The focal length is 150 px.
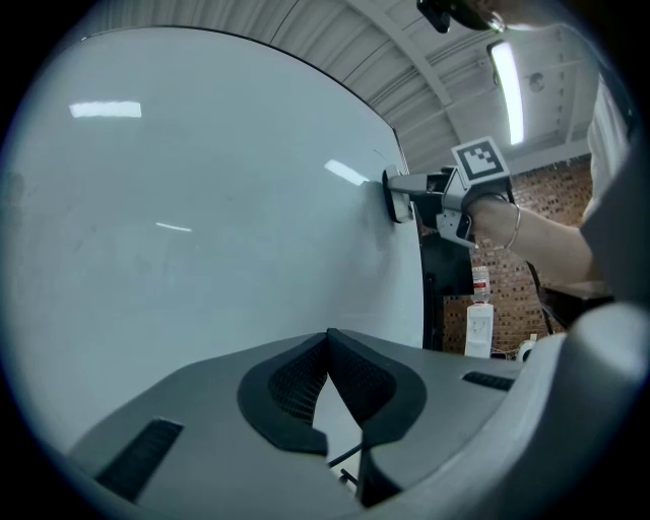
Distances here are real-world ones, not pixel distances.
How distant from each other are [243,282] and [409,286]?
292mm

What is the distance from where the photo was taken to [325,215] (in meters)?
0.175

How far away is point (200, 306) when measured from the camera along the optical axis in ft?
0.303

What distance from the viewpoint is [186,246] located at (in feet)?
0.298

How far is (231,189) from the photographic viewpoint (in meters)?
0.115

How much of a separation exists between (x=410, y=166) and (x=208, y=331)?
2.465 meters

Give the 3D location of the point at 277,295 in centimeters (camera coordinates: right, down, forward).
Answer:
(-4.3, 3.2, 13.1)

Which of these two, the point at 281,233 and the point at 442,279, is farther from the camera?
the point at 442,279

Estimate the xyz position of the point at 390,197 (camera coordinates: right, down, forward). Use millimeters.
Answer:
(114, -110, 250)

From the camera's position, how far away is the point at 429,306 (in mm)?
329

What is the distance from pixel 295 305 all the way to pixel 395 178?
0.249m

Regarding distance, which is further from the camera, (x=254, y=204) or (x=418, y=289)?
(x=418, y=289)

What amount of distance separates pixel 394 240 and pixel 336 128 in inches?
8.80

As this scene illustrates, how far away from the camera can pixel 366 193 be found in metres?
0.233

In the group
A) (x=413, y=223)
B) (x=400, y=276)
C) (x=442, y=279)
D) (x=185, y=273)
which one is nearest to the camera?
(x=185, y=273)

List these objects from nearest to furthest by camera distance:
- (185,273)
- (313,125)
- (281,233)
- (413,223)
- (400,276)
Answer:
(185,273) → (281,233) → (313,125) → (400,276) → (413,223)

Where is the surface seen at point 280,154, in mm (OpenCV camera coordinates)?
(-51, -116, 147)

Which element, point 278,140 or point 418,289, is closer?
point 278,140

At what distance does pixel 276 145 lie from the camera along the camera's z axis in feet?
0.476

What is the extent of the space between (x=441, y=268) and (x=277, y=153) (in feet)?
5.300

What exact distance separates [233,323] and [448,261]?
5.379 feet

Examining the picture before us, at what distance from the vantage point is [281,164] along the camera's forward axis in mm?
147

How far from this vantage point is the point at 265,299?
0.124 m
